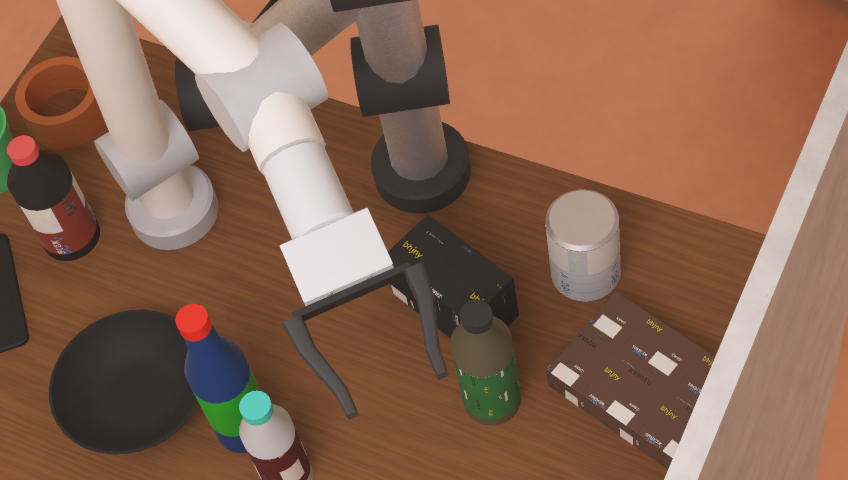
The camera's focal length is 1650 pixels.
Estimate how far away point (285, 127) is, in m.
1.333
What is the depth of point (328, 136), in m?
1.890
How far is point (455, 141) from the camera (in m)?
1.822
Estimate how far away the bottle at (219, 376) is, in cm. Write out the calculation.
Real span ≈ 5.8 cm
Opposite edges: (192, 390), (247, 363)
Span in the image = √((247 - 192)² + (390 - 363)²) = 61 px
Distance = focal length · real span / span in the image = 1650 · 5.8 / 61 = 156.9 cm
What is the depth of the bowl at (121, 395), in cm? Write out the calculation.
Real span ≈ 15.2 cm
Opposite edges: (106, 316), (133, 451)
Span in the image = √((133 - 106)² + (451 - 316)²) = 138 px
Distance = focal length · real span / span in the image = 1650 · 15.2 / 138 = 181.7 cm
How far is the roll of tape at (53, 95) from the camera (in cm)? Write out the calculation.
Real span ≈ 10.8 cm
Opposite edges: (40, 63), (73, 146)
Span in the image = √((73 - 40)² + (146 - 63)²) = 89 px
Distance = focal length · real span / span in the image = 1650 · 10.8 / 89 = 200.2 cm
